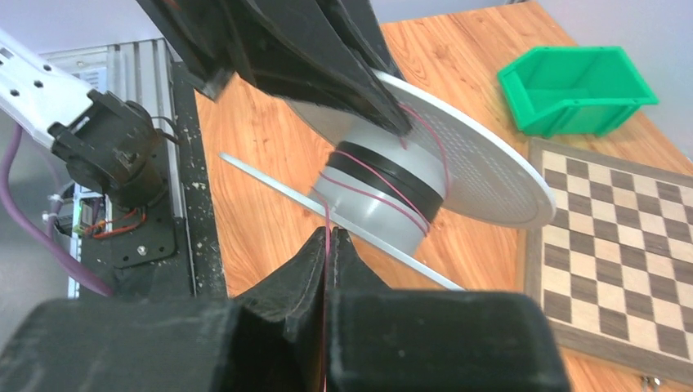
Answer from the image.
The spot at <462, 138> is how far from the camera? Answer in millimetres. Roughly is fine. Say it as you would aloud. One hundred fifty-eight millimetres.
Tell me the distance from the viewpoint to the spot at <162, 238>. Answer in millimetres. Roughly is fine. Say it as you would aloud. Four hundred twenty millimetres.
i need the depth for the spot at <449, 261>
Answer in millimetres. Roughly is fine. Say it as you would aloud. Four hundred thirty-seven millimetres.
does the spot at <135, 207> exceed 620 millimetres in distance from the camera No.
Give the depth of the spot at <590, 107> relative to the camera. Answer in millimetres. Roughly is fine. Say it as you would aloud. Four hundred eighty-three millimetres.
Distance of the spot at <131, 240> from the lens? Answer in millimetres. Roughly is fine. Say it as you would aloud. Four hundred seventeen millimetres.
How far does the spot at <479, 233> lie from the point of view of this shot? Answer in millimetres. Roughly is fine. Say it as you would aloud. Four hundred fifty-eight millimetres.
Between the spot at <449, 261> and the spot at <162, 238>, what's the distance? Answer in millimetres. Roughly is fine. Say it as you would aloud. Three hundred fifty-two millimetres.
